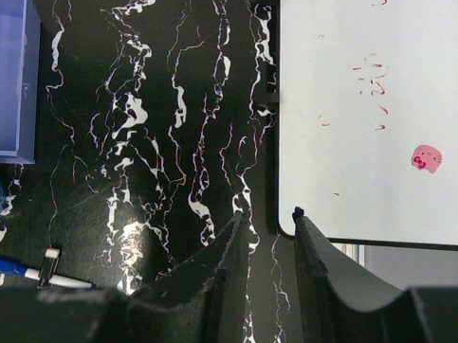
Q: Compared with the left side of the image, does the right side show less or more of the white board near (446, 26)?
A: More.
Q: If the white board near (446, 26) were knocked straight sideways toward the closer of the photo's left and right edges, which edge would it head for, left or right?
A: Right.
